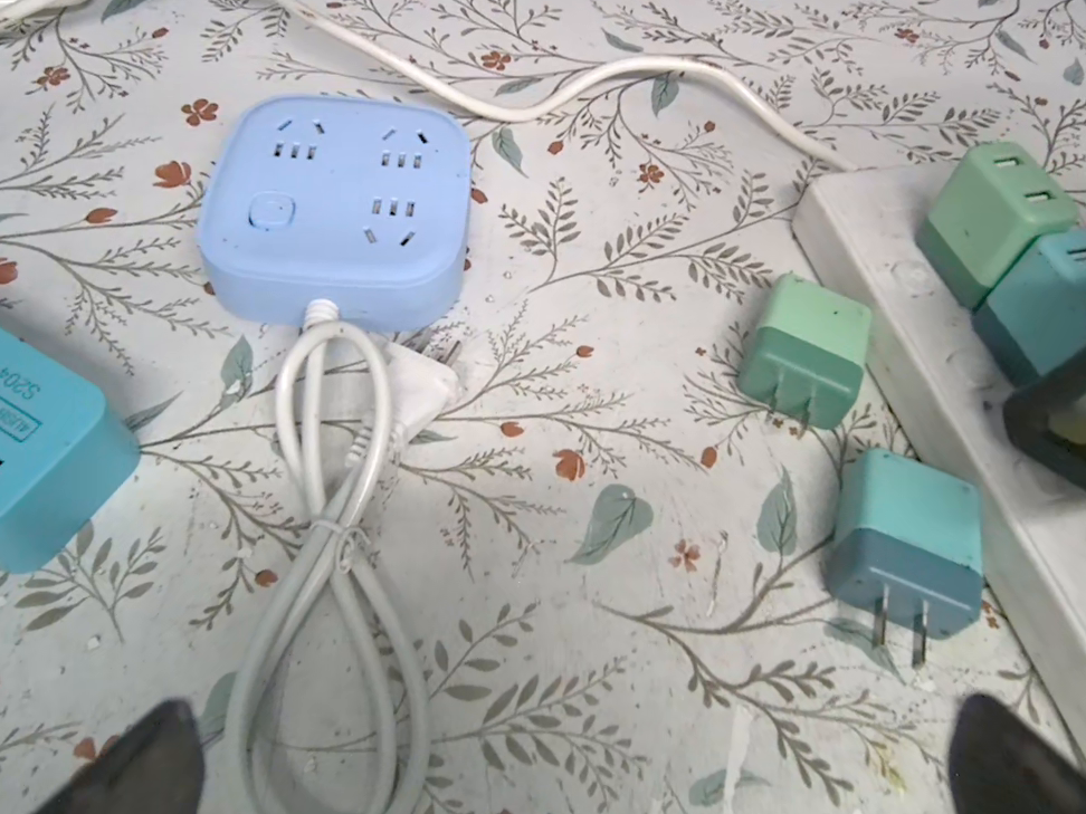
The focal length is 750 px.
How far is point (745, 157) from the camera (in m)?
0.38
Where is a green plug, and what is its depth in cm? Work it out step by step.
Pixel: (799, 374)
Edge pixels: (784, 415), (835, 292)
Apparent size = √((835 − 784)² + (415 − 292)²) = 133 px
True size ≈ 5.0 cm
Depth = focal length × true size ÷ apparent size = 750 × 5.0 ÷ 133 = 28.2 cm
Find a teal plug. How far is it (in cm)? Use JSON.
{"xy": [1067, 290], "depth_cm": 24.8}
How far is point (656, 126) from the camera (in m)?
0.39
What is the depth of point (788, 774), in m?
0.22
